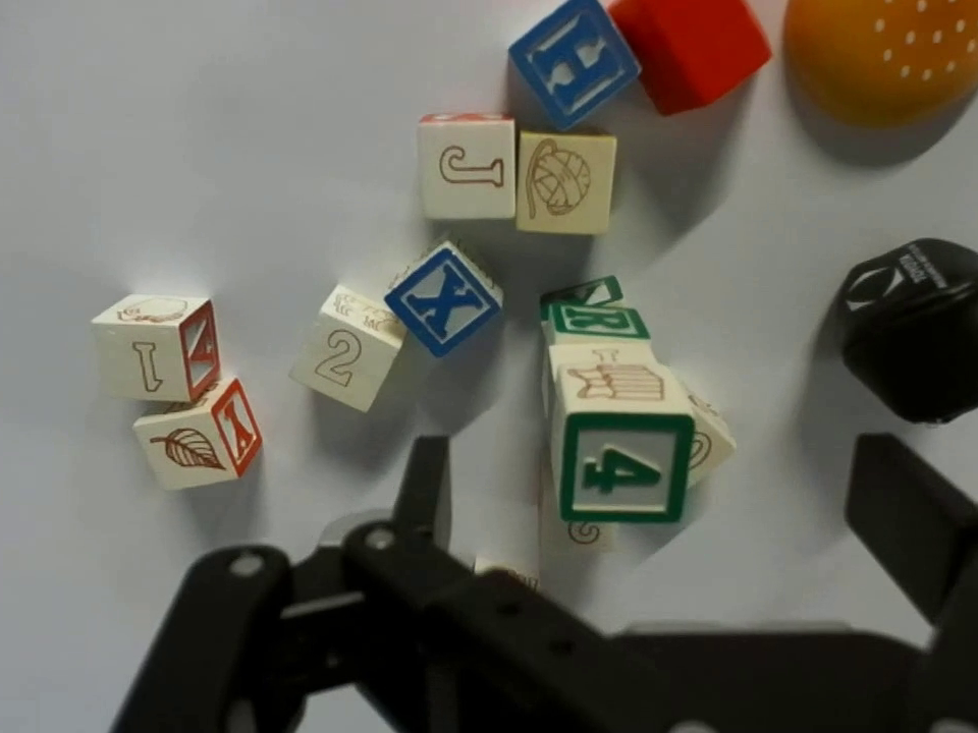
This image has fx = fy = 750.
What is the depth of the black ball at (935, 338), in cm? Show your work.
Actual size ≈ 6.0 cm
Opposite edges: (896, 249), (968, 411)
Size in pixels = √((968 − 896)² + (411 − 249)²) = 177 px
Depth = focal length × actual size / size in pixels = 750 × 6.0 / 177 = 25.4 cm
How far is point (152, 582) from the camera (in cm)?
33.6
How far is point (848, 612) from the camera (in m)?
0.345
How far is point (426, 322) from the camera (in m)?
0.252
